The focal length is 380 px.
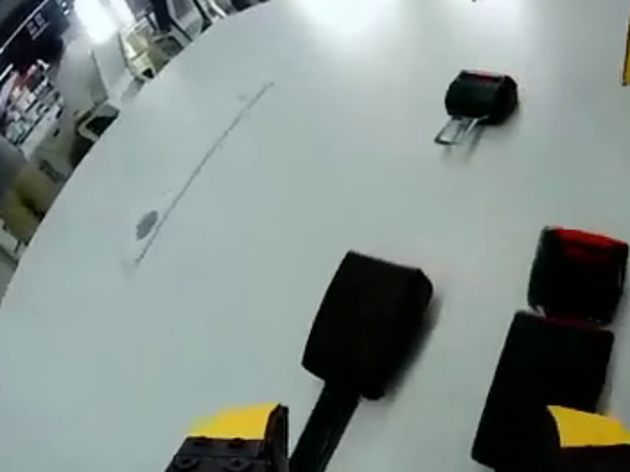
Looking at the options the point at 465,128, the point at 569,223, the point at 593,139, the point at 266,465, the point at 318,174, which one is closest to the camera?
the point at 266,465

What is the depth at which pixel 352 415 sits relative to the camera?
20.0 centimetres

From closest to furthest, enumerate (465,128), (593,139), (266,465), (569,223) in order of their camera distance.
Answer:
(266,465)
(569,223)
(593,139)
(465,128)

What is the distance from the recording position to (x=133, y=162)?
0.572 m

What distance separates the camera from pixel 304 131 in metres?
0.380

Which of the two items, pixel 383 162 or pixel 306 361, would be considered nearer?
pixel 306 361

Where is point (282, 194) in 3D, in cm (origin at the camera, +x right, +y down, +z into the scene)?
(-2.9, -3.6, 33.5)

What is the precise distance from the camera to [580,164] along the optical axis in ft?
0.701

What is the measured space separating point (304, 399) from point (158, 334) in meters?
0.164

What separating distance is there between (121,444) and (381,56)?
485 millimetres

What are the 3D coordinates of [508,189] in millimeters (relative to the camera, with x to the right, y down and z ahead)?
(130, -32, 232)

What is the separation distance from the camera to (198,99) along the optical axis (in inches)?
23.32

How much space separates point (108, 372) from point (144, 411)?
7.9 centimetres

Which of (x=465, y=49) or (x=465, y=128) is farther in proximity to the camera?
(x=465, y=49)

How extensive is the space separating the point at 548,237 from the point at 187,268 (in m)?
0.297

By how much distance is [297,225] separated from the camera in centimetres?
30.5

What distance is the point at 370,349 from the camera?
0.638 feet

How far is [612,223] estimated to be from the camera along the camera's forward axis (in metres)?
0.181

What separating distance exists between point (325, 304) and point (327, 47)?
0.409m

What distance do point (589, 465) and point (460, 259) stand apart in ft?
0.566

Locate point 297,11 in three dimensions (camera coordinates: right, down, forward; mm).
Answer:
(-60, -448, 677)

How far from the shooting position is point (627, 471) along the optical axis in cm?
5.0

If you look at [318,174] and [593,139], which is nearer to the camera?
[593,139]
